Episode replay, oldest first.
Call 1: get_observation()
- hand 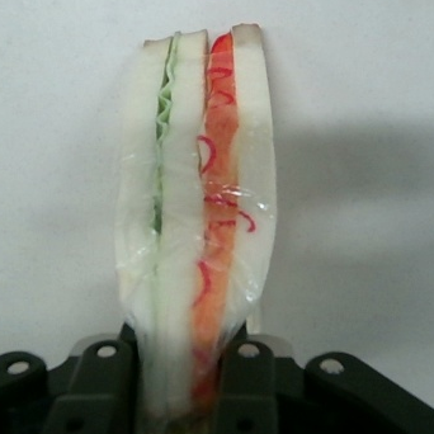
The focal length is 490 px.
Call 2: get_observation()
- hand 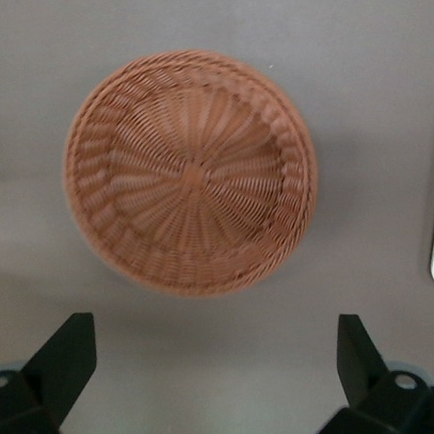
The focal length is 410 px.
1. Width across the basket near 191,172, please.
291 mm.
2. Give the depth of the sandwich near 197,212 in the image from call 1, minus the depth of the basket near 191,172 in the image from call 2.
-377 mm.
